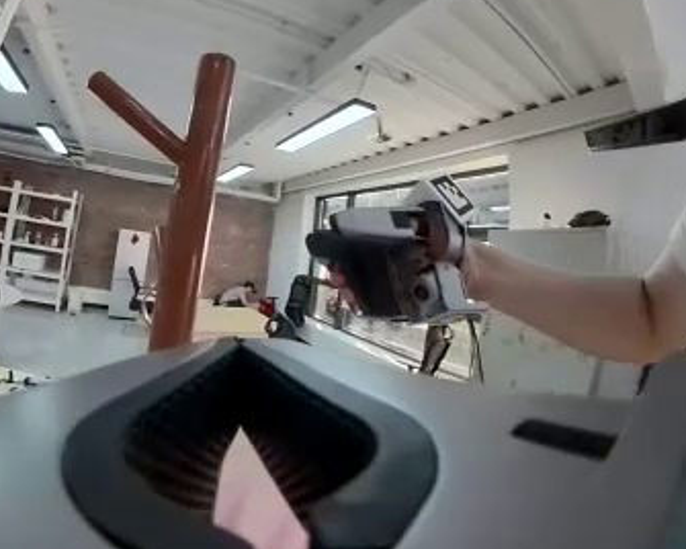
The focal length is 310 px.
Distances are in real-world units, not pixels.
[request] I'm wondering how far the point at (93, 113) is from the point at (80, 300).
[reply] 2.71 metres.
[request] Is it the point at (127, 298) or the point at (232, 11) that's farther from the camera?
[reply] The point at (127, 298).
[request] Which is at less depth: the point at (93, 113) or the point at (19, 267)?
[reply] The point at (93, 113).
